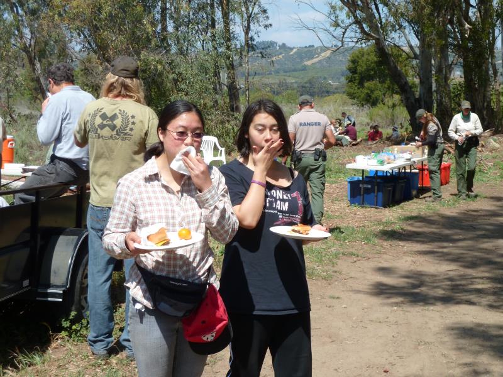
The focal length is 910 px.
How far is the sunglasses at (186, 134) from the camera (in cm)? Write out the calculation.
Edge pixels: (166, 130), (203, 134)
True size ~ 13.9 cm
Apparent size = sqrt((203 - 166)**2 + (134 - 130)**2) = 37 px
Distance = focal length * true size / apparent size = 910 * 13.9 / 37 = 341.9 cm
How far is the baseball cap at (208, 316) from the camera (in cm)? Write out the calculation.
Edge pixels: (208, 284), (208, 355)
True size ~ 25.4 cm
Apparent size = 355 - 284 = 71 px
Distance = focal length * true size / apparent size = 910 * 25.4 / 71 = 325.5 cm
